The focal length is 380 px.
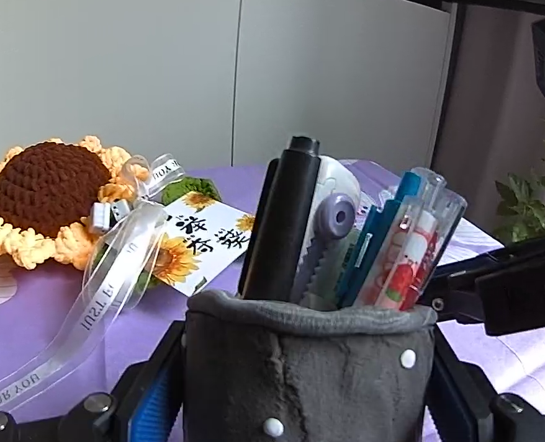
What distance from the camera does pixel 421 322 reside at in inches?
3.12

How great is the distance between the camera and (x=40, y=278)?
276mm

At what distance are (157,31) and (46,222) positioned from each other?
1.419 ft

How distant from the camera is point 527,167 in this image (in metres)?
0.699

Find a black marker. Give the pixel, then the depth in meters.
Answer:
[282, 221], 0.082 meters

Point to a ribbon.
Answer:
[102, 283]

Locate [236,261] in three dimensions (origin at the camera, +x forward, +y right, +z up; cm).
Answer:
(31.5, -3.0, -3.4)

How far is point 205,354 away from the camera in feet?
0.274

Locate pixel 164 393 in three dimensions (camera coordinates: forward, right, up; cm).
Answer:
(8.8, -2.8, -4.4)

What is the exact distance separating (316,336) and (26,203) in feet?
0.968

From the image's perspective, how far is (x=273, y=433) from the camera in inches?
2.75

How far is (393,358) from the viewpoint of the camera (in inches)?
2.98

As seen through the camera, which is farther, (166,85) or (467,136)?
(467,136)

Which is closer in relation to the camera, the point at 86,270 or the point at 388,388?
the point at 388,388

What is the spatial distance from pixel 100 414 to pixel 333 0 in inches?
30.05

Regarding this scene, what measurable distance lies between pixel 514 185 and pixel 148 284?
1.838ft

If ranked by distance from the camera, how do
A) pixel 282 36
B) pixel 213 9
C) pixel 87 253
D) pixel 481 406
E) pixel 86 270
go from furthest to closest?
pixel 282 36 > pixel 213 9 > pixel 87 253 > pixel 86 270 > pixel 481 406

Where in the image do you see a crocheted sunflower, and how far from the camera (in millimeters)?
(40, 203), 275 millimeters

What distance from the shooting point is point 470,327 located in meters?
0.252

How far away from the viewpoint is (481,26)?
746mm

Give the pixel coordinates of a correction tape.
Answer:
(324, 180)
